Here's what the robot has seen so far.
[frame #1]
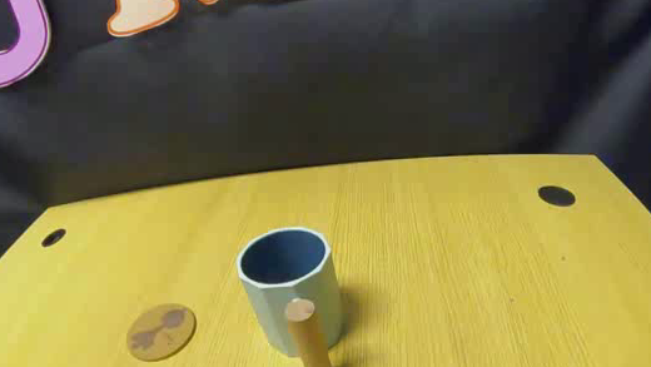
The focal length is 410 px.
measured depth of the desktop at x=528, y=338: 29.0 cm.
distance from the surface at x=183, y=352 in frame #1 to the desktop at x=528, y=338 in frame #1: 32.9 cm.
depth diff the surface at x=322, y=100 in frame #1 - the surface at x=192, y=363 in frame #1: 27.9 cm.
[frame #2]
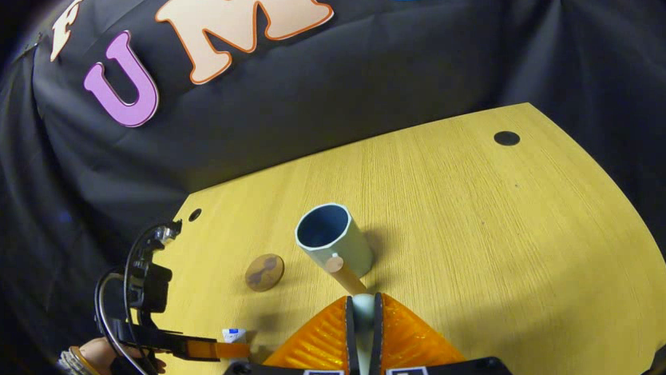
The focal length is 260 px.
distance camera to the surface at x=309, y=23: 43.6 cm.
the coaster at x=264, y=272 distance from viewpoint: 41.7 cm.
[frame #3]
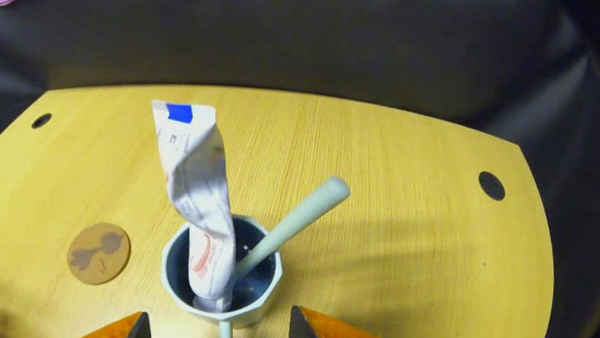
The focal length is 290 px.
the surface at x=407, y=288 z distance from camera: 23.8 cm.
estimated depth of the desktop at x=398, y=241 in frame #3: 27.5 cm.
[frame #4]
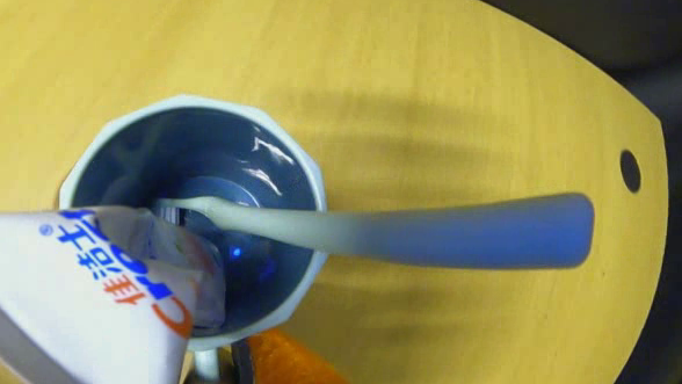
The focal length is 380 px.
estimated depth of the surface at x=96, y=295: 5.3 cm.
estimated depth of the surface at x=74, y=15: 23.9 cm.
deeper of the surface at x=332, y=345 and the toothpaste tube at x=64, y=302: The surface at x=332, y=345.
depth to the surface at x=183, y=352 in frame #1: 35.1 cm.
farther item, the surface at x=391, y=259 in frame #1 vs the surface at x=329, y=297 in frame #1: The surface at x=391, y=259 in frame #1.
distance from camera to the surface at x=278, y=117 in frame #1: 63.1 cm.
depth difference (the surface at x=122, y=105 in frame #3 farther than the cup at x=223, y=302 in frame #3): 27.6 cm.
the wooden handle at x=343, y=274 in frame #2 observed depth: 25.5 cm.
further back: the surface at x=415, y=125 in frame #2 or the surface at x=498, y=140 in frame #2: The surface at x=415, y=125 in frame #2.
